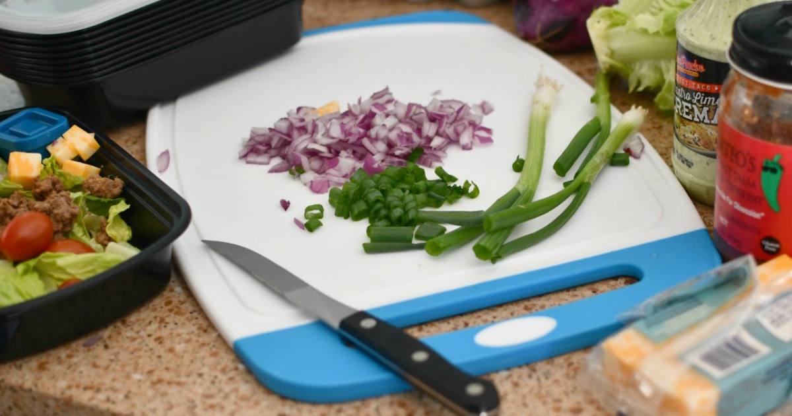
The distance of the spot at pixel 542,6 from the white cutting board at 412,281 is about 12 inches.
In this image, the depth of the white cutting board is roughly 28 inches.
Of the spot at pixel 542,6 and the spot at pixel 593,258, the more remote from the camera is the spot at pixel 542,6.
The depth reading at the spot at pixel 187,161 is 33 inches.
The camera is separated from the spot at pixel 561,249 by 29 inches.
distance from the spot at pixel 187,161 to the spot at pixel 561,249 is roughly 10 inches
